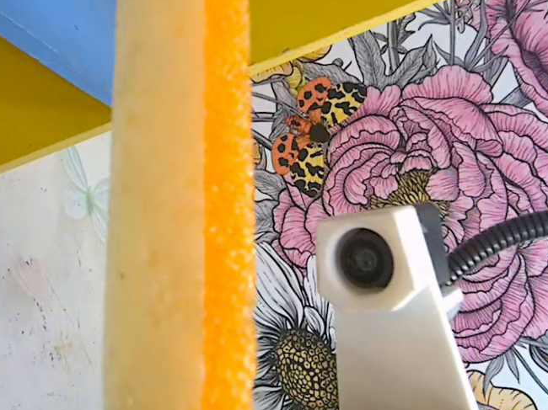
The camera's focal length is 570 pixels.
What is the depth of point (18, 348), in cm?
41.5
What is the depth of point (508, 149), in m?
0.682
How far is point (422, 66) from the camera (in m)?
0.733
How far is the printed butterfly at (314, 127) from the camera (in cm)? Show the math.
True size ≈ 14.2 cm
Edge pixels: (289, 181), (337, 81)
Size in the image = √((337 − 289)² + (181 − 81)²) = 111 px
Distance = focal length × true size / size in the image = 570 × 14.2 / 111 = 72.9 cm
